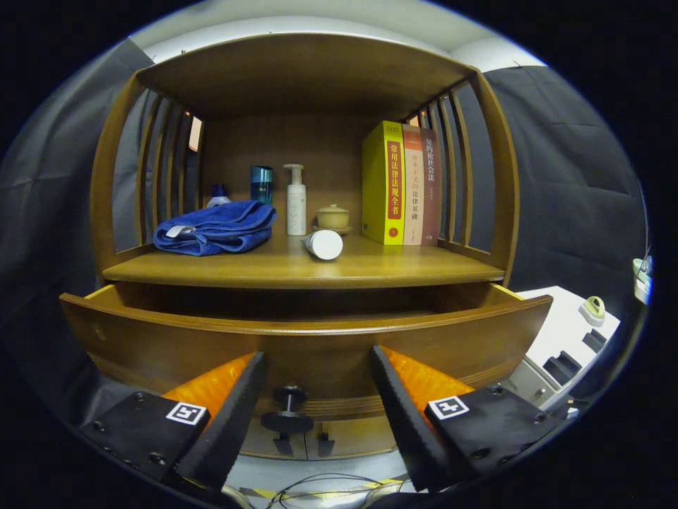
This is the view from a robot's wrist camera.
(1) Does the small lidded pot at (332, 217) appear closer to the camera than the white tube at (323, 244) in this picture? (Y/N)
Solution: N
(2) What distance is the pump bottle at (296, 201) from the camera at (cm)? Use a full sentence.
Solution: The camera sees the pump bottle at (296, 201) at a depth of 50.8 centimetres.
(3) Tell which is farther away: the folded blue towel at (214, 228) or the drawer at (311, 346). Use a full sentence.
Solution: In this photo, of the folded blue towel at (214, 228) and the drawer at (311, 346), the more distant one is the folded blue towel.
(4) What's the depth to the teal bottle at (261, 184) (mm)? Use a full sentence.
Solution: From the lens, the teal bottle at (261, 184) is about 480 millimetres away.
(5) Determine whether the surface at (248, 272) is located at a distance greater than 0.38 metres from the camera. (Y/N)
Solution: N
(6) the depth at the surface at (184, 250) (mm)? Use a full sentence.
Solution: The depth of the surface at (184, 250) is 295 millimetres.
